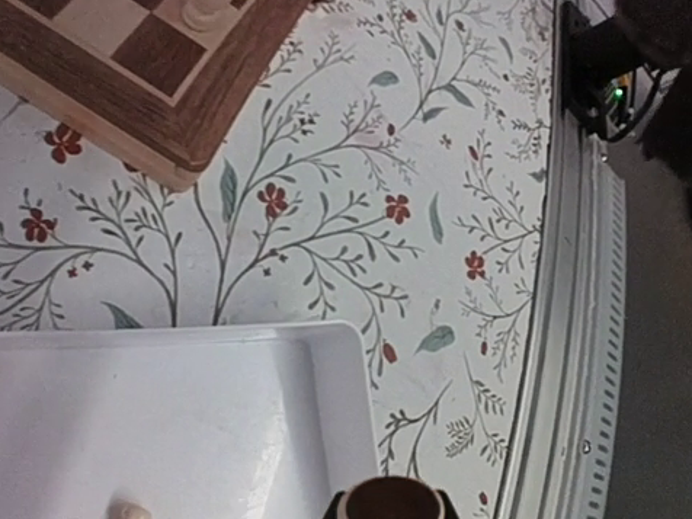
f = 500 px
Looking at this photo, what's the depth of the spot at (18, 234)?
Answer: Approximately 15.7 cm.
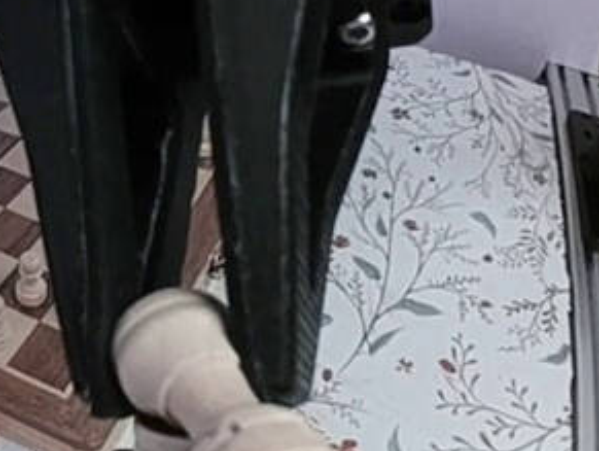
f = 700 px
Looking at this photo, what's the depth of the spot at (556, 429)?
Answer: Approximately 36.2 cm.
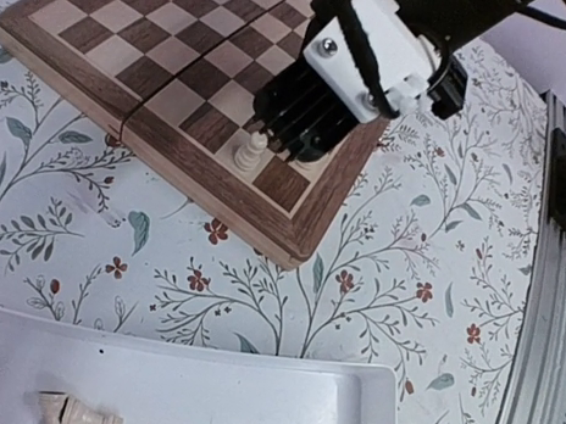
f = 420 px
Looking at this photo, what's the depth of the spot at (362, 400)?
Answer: Approximately 25.0 cm.
